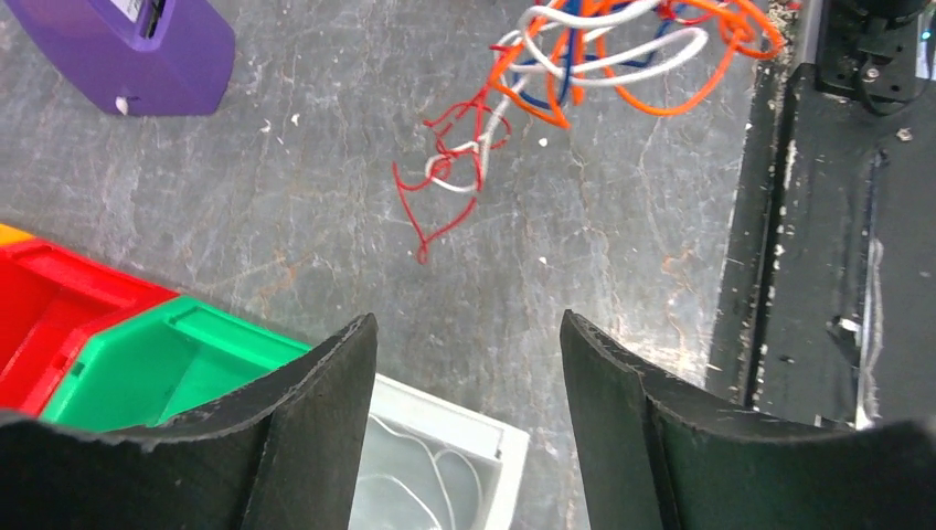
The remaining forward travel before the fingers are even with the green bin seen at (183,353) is 77mm.
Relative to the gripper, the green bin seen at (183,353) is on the left.
